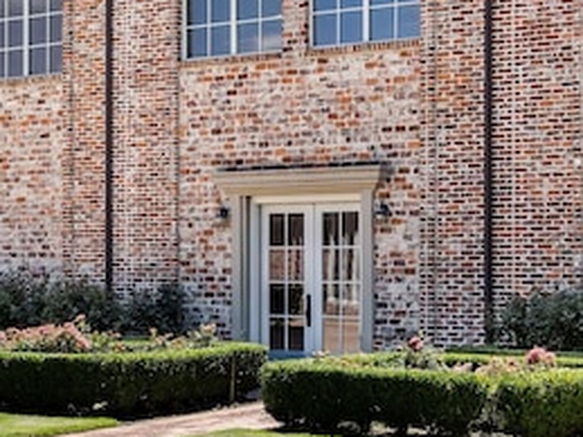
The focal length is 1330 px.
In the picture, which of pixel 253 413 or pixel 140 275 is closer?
pixel 253 413

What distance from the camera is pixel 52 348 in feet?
49.5

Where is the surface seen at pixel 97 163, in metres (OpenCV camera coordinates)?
(-3.19, -0.90, 21.97)

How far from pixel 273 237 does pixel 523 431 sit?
935 centimetres

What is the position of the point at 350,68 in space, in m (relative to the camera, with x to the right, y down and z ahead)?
(0.86, -2.20, 19.63)

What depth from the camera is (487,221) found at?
18200mm

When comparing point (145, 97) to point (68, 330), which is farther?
point (145, 97)

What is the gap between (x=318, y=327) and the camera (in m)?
19.7

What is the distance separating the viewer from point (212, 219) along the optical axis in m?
20.7

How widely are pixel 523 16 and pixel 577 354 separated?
5238 mm

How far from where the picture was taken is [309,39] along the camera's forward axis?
20079mm

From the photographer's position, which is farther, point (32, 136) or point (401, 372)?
point (32, 136)

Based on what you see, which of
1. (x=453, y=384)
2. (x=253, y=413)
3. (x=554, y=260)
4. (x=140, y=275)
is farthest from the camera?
(x=140, y=275)

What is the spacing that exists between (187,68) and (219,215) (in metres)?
2.46

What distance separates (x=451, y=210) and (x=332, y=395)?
21.6ft

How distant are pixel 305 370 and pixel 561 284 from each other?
612 cm

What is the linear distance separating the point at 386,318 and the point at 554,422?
24.2ft

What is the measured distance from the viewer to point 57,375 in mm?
14136

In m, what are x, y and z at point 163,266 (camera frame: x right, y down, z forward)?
(-2.04, 0.77, 21.14)

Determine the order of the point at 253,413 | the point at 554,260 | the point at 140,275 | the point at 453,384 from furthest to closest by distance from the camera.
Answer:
1. the point at 140,275
2. the point at 554,260
3. the point at 253,413
4. the point at 453,384

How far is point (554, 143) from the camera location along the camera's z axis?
1785cm

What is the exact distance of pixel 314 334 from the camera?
19682mm

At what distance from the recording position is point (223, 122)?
2079 cm
